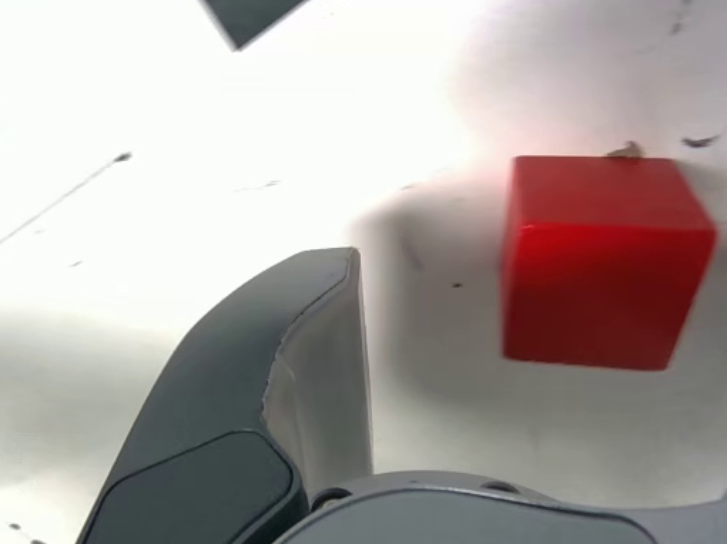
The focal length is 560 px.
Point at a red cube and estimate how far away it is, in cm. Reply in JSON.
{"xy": [610, 237], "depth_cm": 11.7}
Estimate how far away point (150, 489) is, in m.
0.07
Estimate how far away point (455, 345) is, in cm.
19.4
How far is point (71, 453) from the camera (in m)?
0.28
